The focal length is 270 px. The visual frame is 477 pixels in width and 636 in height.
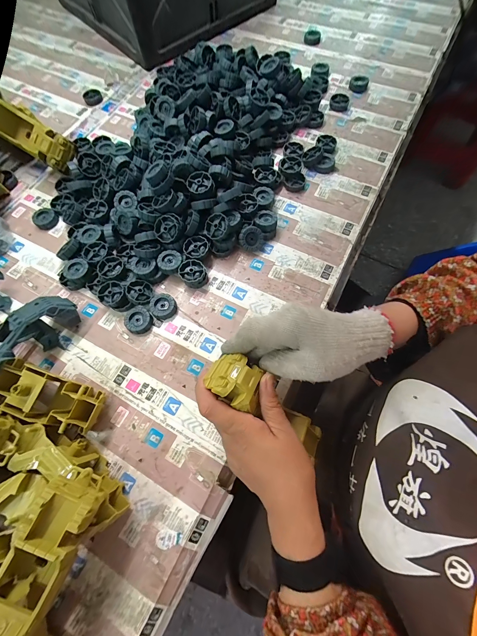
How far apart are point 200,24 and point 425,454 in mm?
970

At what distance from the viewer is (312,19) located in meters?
0.635

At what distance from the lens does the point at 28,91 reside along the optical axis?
628mm

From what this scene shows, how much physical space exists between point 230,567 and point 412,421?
1.108 ft

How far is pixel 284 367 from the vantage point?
0.271 m

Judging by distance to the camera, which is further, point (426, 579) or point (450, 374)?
point (450, 374)

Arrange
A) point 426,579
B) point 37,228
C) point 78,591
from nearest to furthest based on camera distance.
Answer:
1. point 426,579
2. point 78,591
3. point 37,228

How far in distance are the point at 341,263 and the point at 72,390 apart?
1.404ft

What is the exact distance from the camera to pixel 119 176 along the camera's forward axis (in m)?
0.472

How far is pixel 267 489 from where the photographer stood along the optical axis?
0.251 m

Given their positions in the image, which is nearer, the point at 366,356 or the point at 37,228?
the point at 366,356

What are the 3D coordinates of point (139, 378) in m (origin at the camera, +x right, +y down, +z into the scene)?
(-0.138, 0.085, 0.371)

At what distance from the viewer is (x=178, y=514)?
12.18 inches

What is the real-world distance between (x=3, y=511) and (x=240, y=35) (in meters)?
0.982

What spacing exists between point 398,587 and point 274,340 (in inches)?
8.45

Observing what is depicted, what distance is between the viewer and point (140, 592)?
11.26 inches

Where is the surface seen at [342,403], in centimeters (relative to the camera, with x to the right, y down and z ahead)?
(15.0, 12.4, 37.8)

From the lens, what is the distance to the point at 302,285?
42.0 cm

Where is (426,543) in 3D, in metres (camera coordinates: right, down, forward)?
(0.138, 0.165, 0.189)

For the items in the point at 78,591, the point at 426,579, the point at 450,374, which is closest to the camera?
the point at 426,579

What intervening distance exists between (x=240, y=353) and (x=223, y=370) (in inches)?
1.22

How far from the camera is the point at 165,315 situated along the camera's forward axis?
15.65 inches

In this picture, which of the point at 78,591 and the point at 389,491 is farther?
the point at 78,591
